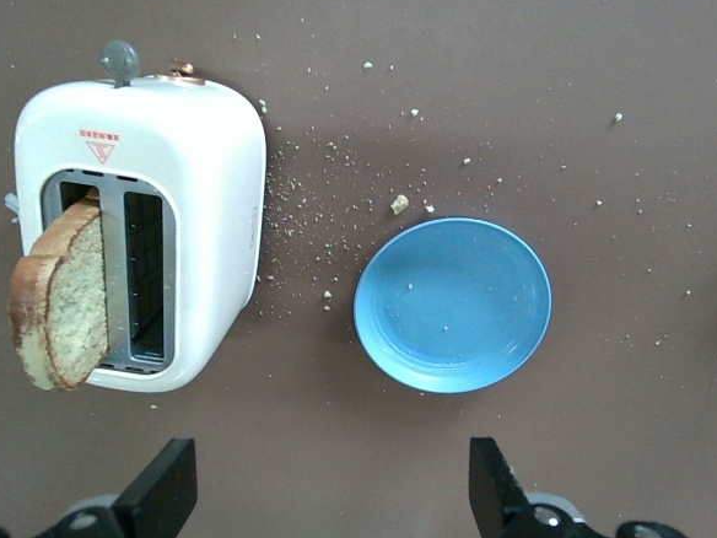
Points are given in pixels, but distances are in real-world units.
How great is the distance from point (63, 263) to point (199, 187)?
0.090 meters

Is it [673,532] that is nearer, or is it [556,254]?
[673,532]

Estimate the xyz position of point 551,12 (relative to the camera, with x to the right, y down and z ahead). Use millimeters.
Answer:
(163, -216, 395)

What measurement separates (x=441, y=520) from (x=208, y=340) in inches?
17.44

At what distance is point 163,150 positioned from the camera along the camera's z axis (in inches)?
11.46

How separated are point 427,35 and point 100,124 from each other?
0.271m

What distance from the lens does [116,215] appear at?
1.026 feet

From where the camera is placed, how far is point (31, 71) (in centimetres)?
42.8

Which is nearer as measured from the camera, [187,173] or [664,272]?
[187,173]

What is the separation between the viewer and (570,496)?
600mm

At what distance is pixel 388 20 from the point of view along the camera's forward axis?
40.3cm

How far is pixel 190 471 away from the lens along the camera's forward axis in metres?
0.148

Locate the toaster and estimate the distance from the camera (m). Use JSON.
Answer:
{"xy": [206, 232], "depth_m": 0.320}

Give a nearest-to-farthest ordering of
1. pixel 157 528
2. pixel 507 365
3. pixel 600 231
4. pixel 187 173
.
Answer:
pixel 157 528 → pixel 187 173 → pixel 600 231 → pixel 507 365

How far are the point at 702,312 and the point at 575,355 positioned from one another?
0.450ft

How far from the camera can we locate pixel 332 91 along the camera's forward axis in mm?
426

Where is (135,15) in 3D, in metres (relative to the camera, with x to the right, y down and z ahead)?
(-0.192, -0.218, 0.408)

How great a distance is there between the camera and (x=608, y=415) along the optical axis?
21.65 inches
